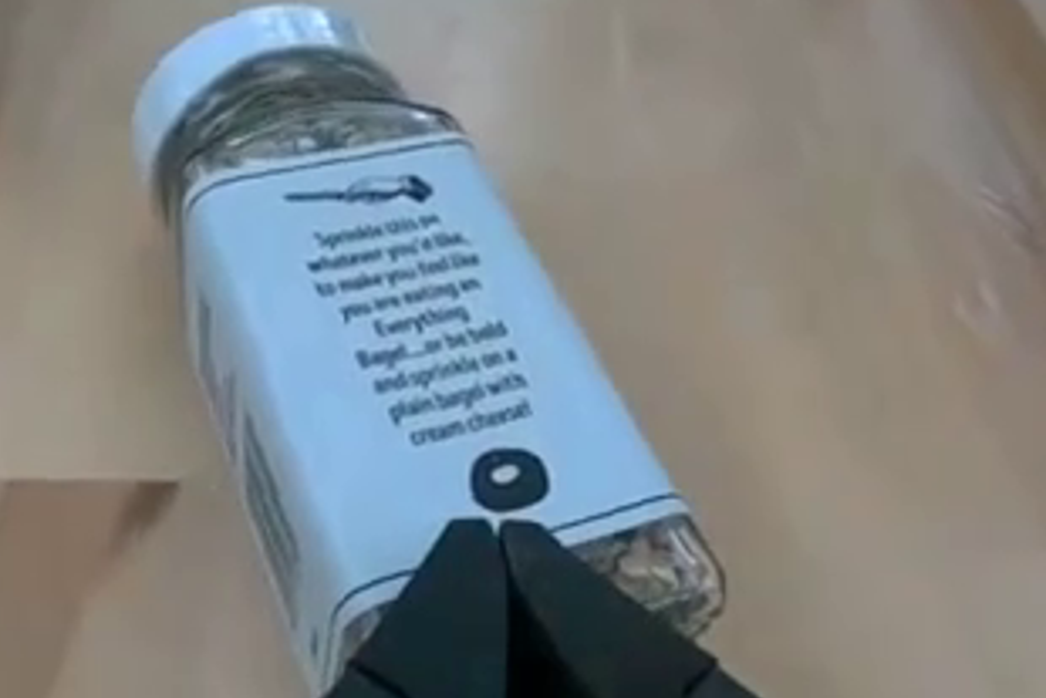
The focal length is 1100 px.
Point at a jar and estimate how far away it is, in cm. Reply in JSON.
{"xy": [416, 406], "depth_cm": 11.6}
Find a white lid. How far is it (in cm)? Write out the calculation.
Position in the image: (274, 28)
Opposite edges: (135, 126), (333, 11)
Span in the image = sqrt((333 - 135)^2 + (126 - 11)^2) = 229 px
Real span ≈ 3.3 cm
Depth = focal length * real span / span in the image = 1100 * 3.3 / 229 = 15.9 cm
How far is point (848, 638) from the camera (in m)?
0.129
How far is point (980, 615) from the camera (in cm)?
13.3
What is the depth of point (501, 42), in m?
0.187
